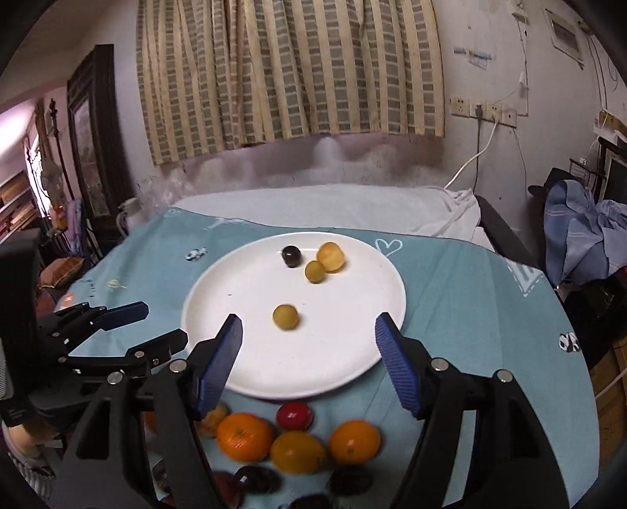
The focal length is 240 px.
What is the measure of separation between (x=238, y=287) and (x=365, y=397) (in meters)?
0.22

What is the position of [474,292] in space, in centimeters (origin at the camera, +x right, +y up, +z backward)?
(19.1, -4.3, -23.2)

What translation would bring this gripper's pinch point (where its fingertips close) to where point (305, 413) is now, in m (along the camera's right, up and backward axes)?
(-0.005, -0.090, -0.034)

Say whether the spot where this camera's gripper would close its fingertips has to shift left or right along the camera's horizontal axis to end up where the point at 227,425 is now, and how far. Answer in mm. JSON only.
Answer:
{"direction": "left", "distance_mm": 65}

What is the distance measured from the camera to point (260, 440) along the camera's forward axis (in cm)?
13.8

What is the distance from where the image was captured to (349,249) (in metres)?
0.34

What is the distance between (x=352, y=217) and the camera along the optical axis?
1.542ft

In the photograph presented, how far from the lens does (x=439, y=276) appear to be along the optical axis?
10.62 inches

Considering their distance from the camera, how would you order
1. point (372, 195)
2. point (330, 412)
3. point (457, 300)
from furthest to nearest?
1. point (372, 195)
2. point (457, 300)
3. point (330, 412)

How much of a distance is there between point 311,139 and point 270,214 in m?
0.62

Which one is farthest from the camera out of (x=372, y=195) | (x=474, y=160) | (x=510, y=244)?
(x=474, y=160)

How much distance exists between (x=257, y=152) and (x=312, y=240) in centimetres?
87.0

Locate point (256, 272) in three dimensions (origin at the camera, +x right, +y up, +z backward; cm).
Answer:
(-7.9, -2.4, -34.6)

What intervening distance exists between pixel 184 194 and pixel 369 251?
4.217ft

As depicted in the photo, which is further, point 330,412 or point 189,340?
point 189,340

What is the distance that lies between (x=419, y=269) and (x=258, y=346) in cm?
21.9

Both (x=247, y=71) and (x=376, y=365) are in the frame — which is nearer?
(x=376, y=365)

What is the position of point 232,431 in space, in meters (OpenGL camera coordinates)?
(-0.059, -0.133, -0.140)

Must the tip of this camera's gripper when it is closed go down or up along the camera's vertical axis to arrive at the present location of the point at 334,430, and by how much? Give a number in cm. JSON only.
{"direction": "down", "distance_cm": 10.9}

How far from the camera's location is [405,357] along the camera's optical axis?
0.08 meters

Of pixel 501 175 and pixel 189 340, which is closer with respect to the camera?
pixel 189 340

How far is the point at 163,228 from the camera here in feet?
1.77

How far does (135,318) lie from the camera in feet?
0.60

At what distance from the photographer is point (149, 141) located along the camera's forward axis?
1.02 metres

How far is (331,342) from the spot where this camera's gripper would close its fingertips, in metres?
0.12

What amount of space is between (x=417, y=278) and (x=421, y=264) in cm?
3.0

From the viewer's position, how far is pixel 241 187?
1.18 metres
